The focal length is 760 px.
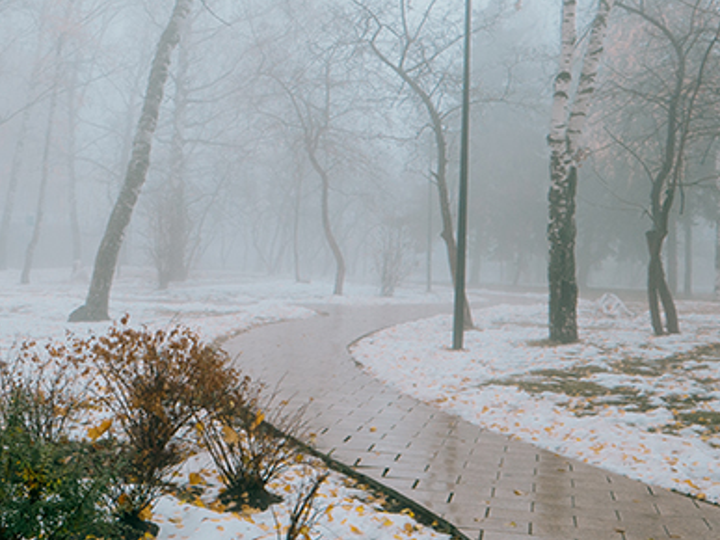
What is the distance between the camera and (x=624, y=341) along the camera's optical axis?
13.9 m

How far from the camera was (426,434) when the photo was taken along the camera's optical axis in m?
7.00

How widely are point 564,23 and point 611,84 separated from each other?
7949 mm

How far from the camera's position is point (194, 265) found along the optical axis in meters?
32.8

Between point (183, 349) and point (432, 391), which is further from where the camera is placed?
point (432, 391)

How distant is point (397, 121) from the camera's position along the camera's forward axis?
3661cm

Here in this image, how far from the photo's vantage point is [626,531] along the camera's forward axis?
4805 mm

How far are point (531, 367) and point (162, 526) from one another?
7.44m

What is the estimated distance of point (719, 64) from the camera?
19.3 metres

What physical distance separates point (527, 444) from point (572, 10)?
311 inches

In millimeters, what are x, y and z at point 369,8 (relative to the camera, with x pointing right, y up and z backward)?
(162, 6249, -18102)

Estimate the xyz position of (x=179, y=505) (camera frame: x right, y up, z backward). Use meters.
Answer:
(-1.12, -1.45, -4.63)

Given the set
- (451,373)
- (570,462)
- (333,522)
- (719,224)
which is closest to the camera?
(333,522)

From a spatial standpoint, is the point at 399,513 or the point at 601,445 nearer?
the point at 399,513

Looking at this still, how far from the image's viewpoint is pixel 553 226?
12906mm

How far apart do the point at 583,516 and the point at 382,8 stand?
50.9ft

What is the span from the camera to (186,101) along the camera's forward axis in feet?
78.9

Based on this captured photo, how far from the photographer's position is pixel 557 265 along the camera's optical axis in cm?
1308

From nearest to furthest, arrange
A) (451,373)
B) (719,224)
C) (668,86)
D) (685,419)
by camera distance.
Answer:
(685,419)
(451,373)
(668,86)
(719,224)

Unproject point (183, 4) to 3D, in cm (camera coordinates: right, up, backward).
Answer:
(-318, 477, -1309)

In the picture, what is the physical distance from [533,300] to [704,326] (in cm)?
1071

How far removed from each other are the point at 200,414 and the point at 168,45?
922 cm

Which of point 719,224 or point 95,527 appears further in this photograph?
point 719,224
